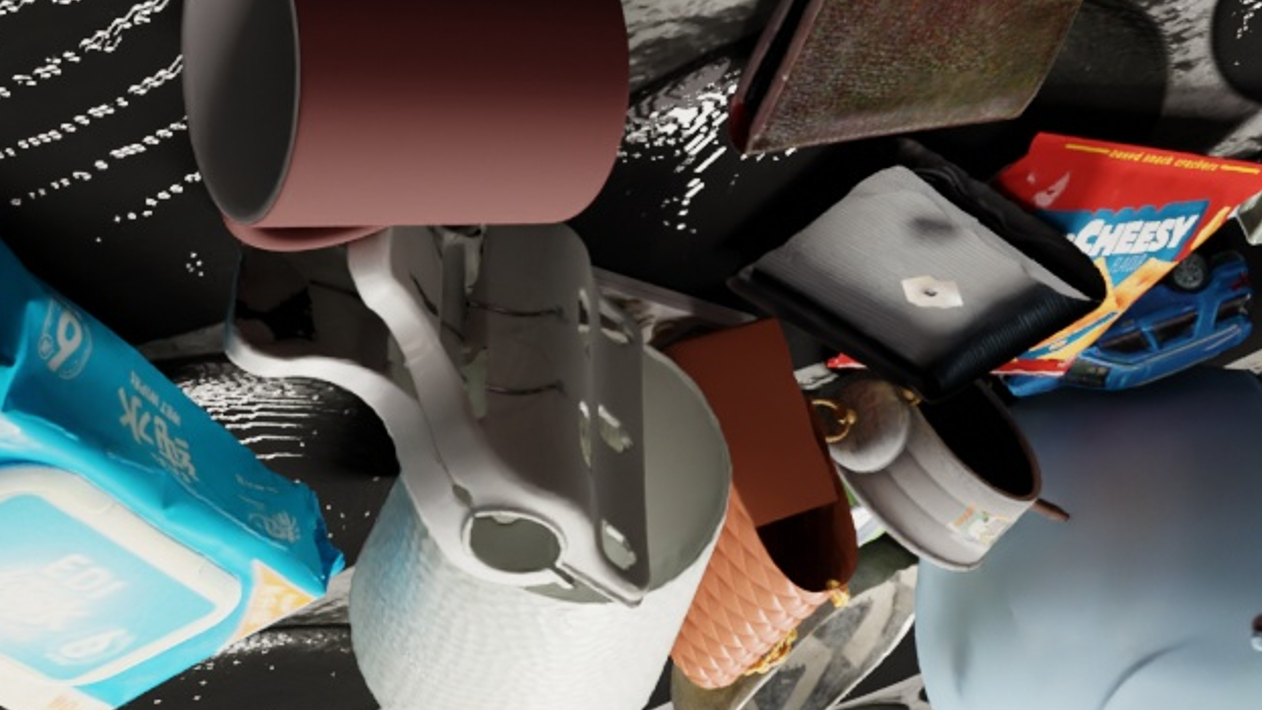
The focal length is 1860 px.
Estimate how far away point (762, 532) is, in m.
0.733
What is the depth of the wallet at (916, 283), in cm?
67.7
